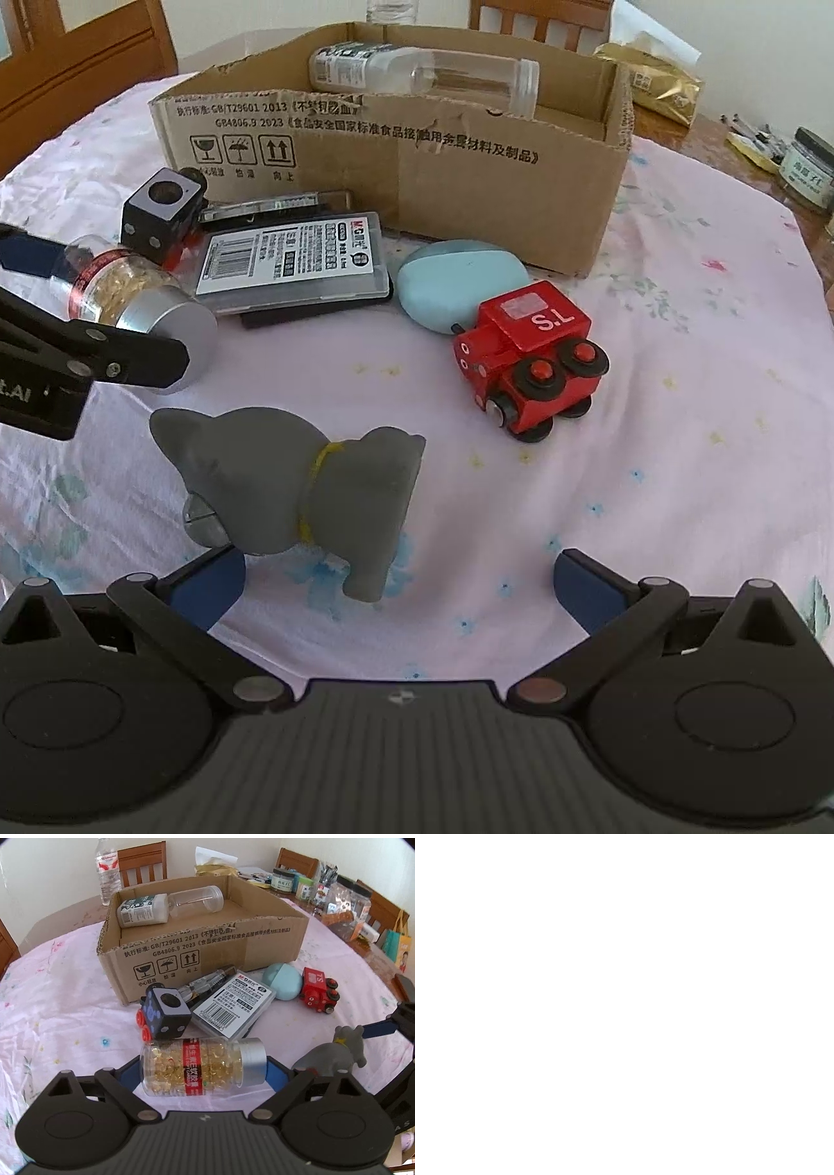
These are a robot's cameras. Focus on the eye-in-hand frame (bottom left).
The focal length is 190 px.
- the capsule bottle at (202, 1067)-the spot at (128, 1019) closer to camera: capsule bottle at (202, 1067)
- the spot at (125, 876) depth (from camera) (centimetres): 91.3
- depth of the spot at (243, 857) (centimetres): 112.1
- the spot at (129, 891) distance from lens (centimetres): 30.6
